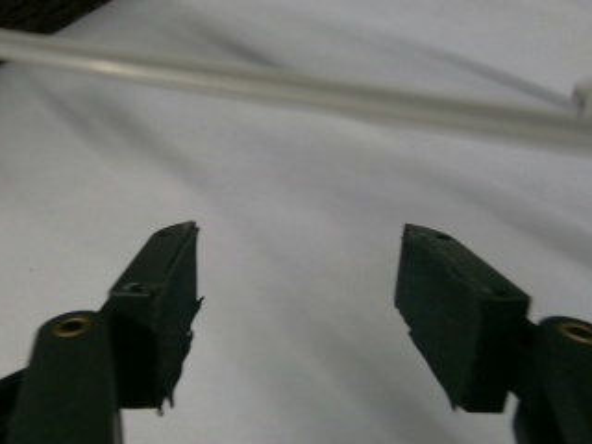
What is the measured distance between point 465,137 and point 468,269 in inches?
6.72

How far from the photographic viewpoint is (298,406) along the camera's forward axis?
15.9 centimetres

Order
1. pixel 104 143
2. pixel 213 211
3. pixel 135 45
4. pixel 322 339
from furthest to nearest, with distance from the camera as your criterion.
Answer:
1. pixel 135 45
2. pixel 104 143
3. pixel 213 211
4. pixel 322 339

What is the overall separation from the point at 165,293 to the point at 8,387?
1.09 inches

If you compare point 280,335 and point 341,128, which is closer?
point 280,335

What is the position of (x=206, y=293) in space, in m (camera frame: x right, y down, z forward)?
(-0.043, 0.034, 0.187)

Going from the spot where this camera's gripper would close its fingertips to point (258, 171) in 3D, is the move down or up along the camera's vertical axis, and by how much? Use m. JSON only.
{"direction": "up", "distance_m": 0.035}

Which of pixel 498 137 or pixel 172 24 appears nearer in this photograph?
pixel 498 137

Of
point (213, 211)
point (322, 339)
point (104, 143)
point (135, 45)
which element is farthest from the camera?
point (135, 45)

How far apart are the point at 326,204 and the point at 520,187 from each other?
9.5 centimetres

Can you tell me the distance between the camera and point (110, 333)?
6.5 cm

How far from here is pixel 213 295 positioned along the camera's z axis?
0.19m

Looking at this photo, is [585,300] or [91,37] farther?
[91,37]

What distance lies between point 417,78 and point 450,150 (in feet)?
0.20

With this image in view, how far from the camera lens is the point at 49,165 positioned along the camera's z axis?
0.24 m

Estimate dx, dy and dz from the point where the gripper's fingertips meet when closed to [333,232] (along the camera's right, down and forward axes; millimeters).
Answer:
(20, -1, 88)

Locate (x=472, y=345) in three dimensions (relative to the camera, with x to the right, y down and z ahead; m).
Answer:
(0.030, 0.021, 0.071)

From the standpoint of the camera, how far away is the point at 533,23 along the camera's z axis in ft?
0.92

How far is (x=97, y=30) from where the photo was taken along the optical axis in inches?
12.56

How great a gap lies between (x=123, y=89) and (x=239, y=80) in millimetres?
85

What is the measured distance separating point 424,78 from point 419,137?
52 millimetres

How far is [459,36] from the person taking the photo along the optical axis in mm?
278

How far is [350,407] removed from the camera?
158 millimetres

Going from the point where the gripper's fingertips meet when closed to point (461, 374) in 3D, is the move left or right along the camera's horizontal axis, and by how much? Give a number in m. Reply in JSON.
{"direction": "right", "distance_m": 0.031}

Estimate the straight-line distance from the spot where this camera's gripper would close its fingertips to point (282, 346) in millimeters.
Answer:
76

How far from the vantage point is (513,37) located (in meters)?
0.27

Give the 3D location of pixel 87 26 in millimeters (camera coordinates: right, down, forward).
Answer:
(-176, -166, 324)
